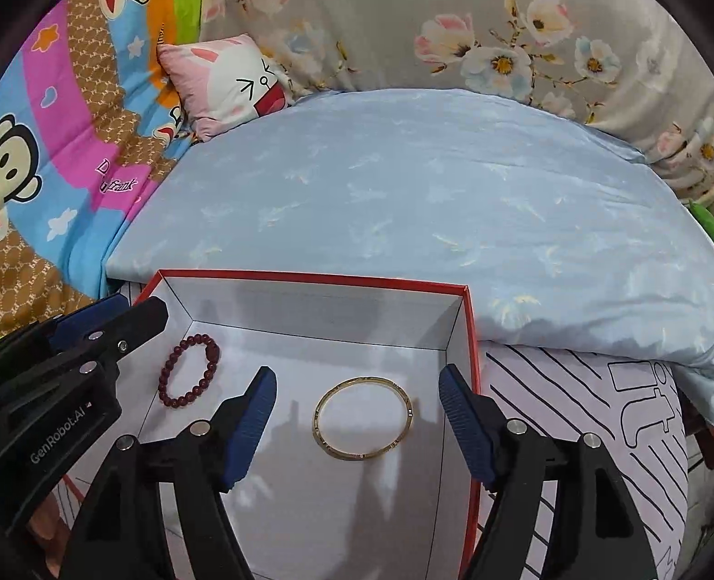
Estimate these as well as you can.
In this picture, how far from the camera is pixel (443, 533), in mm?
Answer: 96 mm
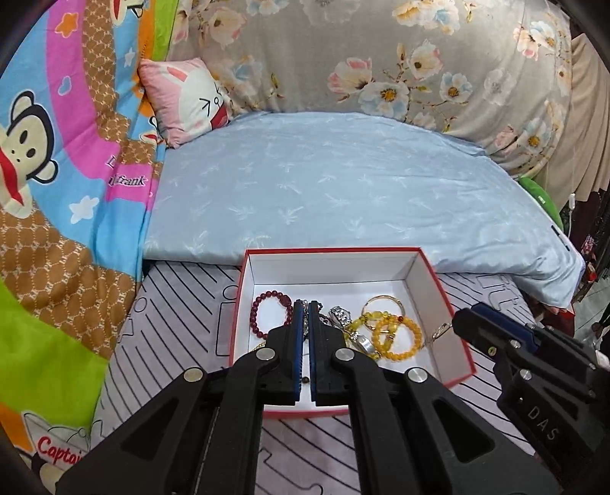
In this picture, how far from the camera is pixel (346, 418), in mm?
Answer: 187 mm
